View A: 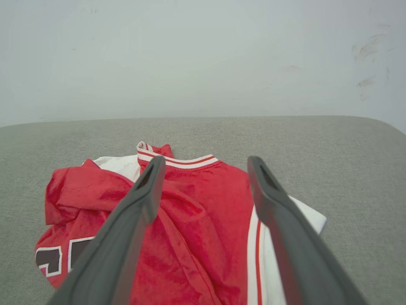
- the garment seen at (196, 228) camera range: 218 millimetres
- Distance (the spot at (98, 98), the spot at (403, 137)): 831 millimetres
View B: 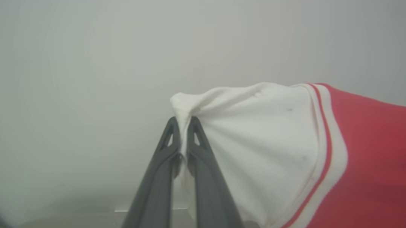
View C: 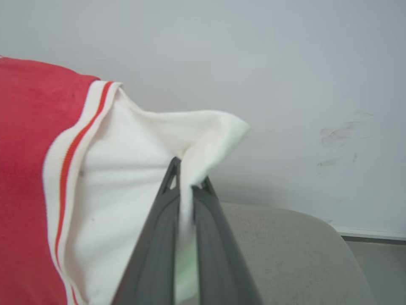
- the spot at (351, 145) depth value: 526 millimetres
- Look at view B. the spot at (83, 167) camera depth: 501 millimetres
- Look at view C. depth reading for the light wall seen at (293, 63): 389 millimetres
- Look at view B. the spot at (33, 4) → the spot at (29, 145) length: 356 millimetres
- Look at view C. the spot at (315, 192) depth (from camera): 643 millimetres
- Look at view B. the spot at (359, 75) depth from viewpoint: 451 millimetres
